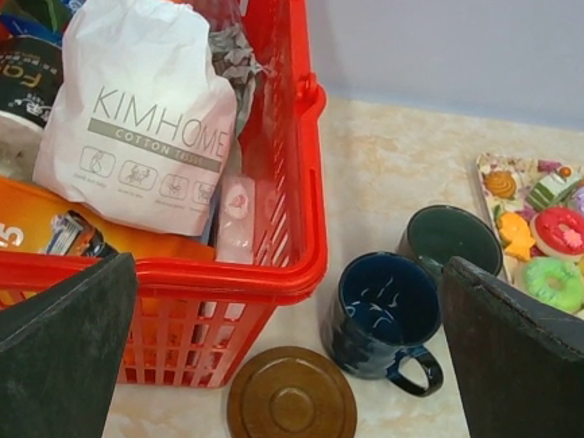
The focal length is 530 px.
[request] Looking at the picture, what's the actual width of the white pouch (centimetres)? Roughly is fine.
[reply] 12 cm
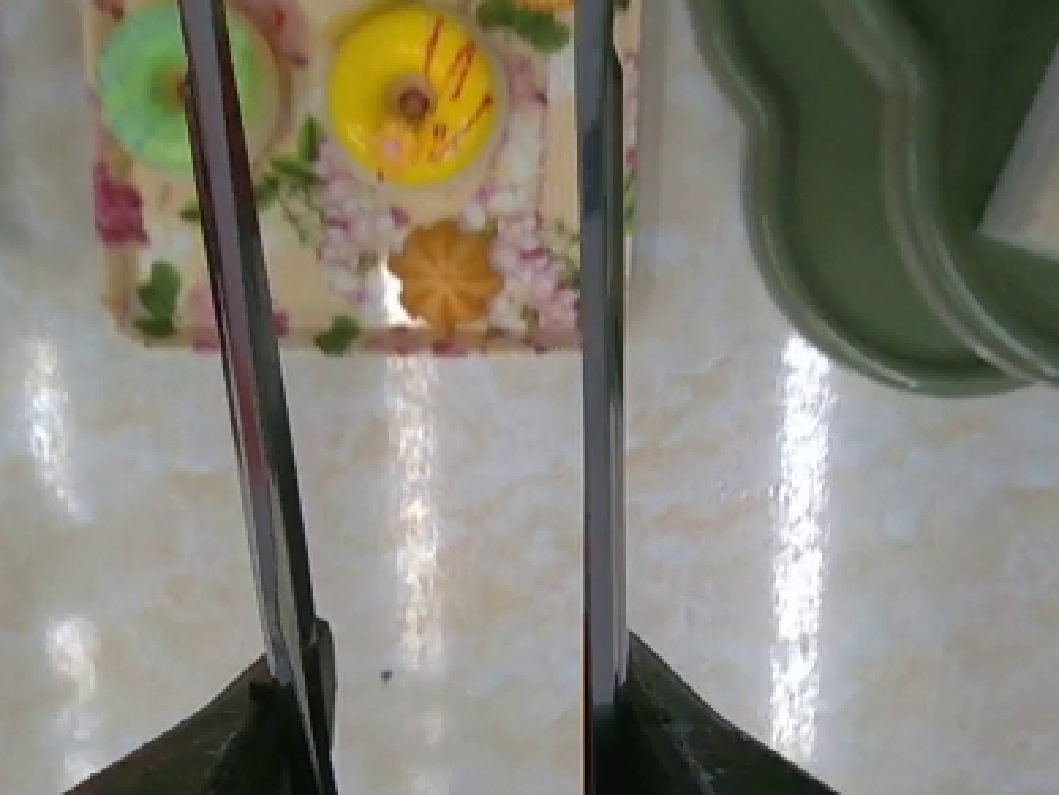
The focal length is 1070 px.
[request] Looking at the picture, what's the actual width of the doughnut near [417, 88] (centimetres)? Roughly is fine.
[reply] 7 cm
